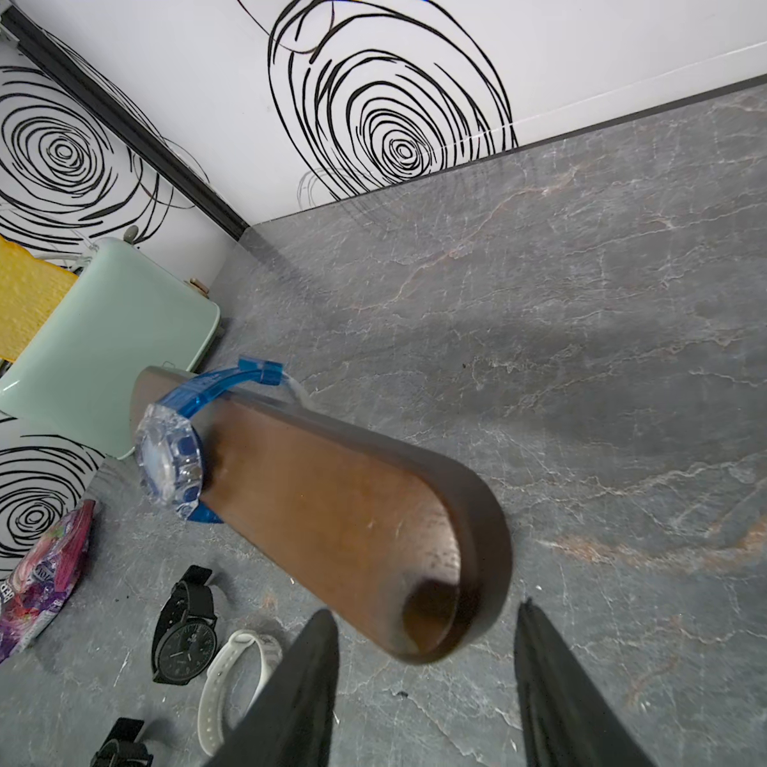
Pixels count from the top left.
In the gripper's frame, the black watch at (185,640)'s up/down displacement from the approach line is 21.8 centimetres down.
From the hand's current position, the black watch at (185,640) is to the left.
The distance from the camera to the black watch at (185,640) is 32.2 centimetres.
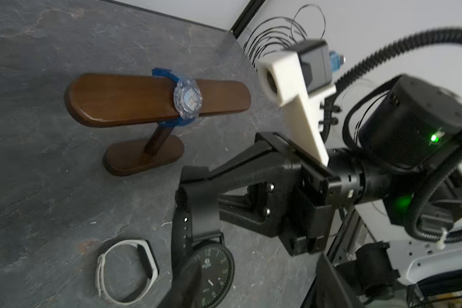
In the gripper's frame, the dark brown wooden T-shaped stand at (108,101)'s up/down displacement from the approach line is 2.4 centimetres up.
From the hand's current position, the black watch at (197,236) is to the left.
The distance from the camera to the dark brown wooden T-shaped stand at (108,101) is 21.3 centimetres.
